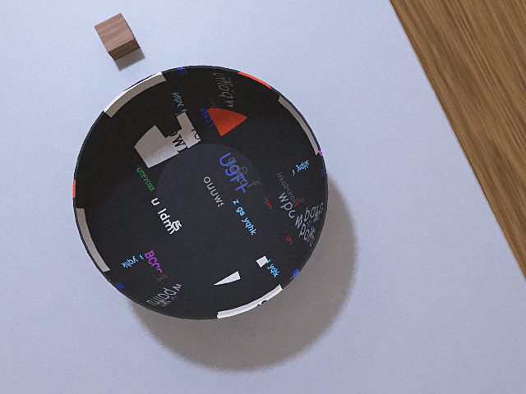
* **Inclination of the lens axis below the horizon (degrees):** 87 deg
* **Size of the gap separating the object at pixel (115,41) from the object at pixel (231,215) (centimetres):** 5.0 cm
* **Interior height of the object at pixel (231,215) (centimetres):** 6.4 cm
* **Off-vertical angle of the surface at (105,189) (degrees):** 30 deg
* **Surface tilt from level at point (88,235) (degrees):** 86 deg
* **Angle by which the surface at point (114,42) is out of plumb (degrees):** 89 deg
